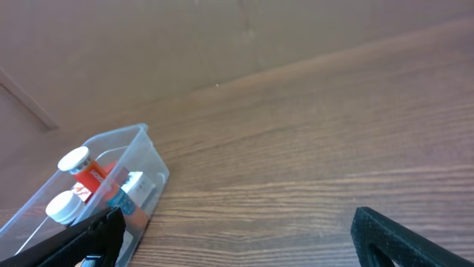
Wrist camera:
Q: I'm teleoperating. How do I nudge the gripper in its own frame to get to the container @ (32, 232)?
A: left: 26.5 centimeters, then down: 17.6 centimeters, then forward: 15.4 centimeters
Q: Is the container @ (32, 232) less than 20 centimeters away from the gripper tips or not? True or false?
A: false
